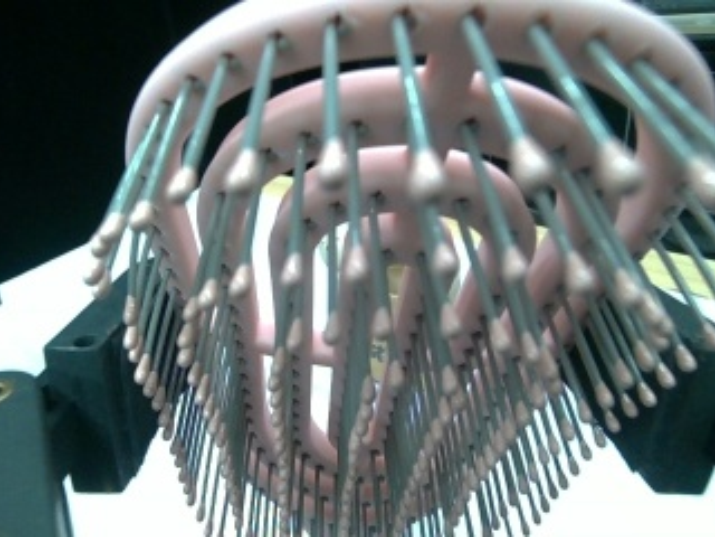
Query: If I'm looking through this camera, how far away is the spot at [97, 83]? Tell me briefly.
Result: Estimated at 113.1 cm.
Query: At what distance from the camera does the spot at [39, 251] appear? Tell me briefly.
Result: Approximately 110.2 cm.
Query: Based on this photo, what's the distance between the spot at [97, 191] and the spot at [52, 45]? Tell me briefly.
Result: Straight line: 34.2 cm.
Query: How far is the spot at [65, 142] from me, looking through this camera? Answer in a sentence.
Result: Its depth is about 109.4 cm.
